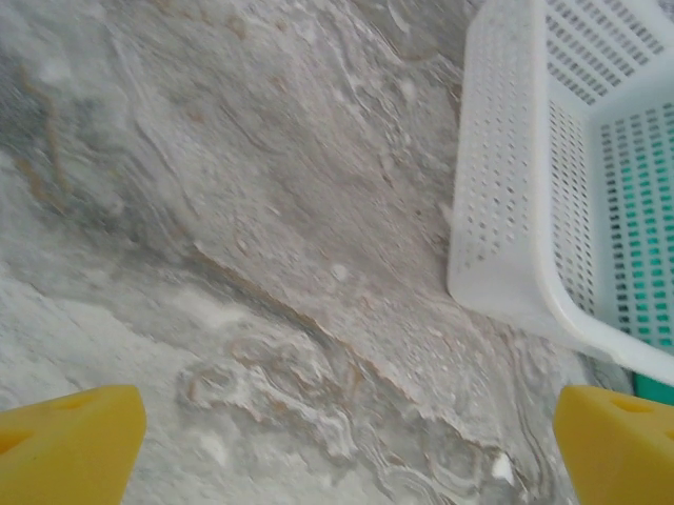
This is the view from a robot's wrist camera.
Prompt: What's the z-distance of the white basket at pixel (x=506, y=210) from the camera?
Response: About 22.9cm.

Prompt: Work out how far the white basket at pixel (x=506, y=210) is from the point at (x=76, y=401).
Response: About 21.3cm.

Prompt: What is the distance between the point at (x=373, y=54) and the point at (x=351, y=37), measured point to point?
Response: About 2.1cm.

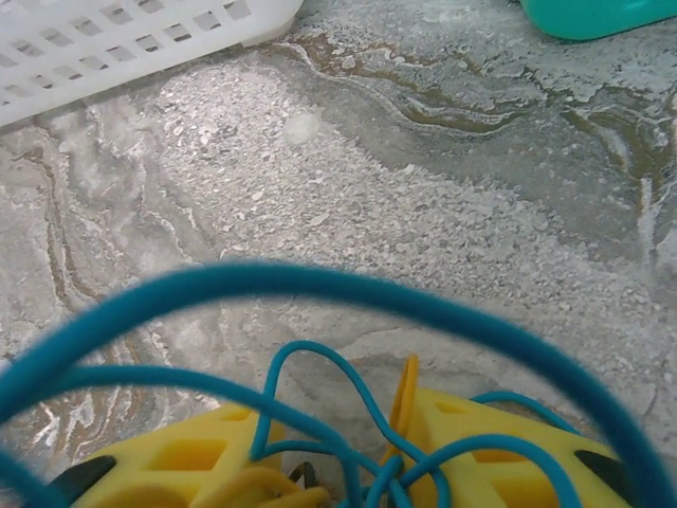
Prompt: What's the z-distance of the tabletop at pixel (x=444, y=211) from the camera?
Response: About 11.2cm.

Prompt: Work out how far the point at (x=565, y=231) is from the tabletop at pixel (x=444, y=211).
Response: About 3.0cm.

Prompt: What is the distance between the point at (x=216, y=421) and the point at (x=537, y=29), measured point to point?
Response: About 13.9cm.

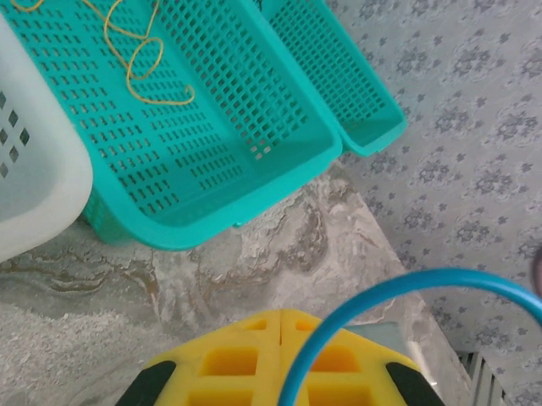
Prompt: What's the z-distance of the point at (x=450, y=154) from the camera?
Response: About 53.2cm.

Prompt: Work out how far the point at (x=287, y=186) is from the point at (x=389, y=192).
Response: About 40.4cm.

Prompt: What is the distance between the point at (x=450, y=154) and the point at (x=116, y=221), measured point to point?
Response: About 52.7cm.

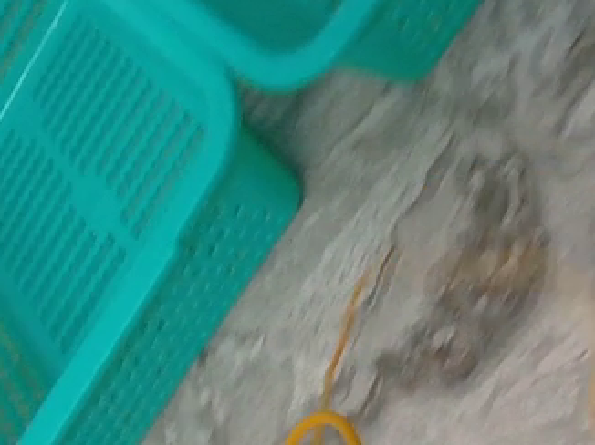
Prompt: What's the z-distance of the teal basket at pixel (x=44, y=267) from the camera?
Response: About 48.6cm.

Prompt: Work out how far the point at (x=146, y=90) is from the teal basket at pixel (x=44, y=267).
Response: About 13.7cm.

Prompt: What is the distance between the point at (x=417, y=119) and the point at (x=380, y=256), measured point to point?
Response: About 6.9cm.

